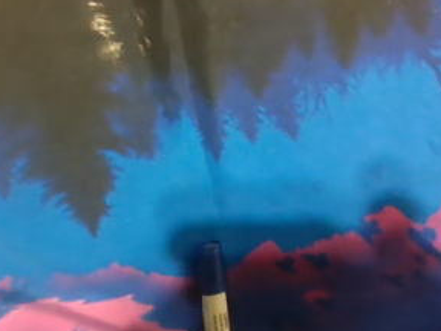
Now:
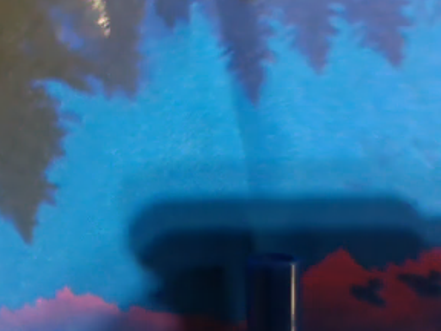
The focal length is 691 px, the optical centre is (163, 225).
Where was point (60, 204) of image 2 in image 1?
[112, 216]
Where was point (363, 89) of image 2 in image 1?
[278, 152]
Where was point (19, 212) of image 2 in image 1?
[89, 221]
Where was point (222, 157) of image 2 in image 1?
[201, 189]
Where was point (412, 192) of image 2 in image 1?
[308, 208]
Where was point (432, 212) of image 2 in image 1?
[320, 219]
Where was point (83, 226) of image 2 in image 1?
[124, 228]
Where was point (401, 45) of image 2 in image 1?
[298, 128]
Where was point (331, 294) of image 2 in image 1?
[264, 266]
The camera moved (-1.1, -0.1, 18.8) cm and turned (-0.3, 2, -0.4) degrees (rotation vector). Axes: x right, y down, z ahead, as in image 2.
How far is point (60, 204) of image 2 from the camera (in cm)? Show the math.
Same point in image 1: (112, 216)
Lens distortion: small
Without the rotation = (112, 216) rotated by (0.3, -2, 0.4) degrees = (88, 212)
Disparity in x = 88 - 60 = 28 px
Pixels from centre = 88 - 163 = -75 px
Depth = (focal length · move right - pixels from centre · move ahead) / disparity = (691 · (-1.1) - (-75) · 18.8) / 28 = (-760.1 - (-1410)) / 28 = 649.9 / 28 = 23.2 cm
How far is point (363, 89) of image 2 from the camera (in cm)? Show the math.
Same point in image 1: (278, 152)
Lens distortion: small
Without the rotation = (278, 152) rotated by (0.3, -2, 0.4) degrees = (254, 149)
Disparity in x = 254 - 363 = -109 px
Pixels from centre = 254 - 163 = 91 px
Depth = (focal length · move right - pixels from centre · move ahead) / disparity = (691 · (-1.1) - 91 · 18.8) / (-109) = (-760.1 - 1710.8) / (-109) = -2470.9 / (-109) = 22.7 cm
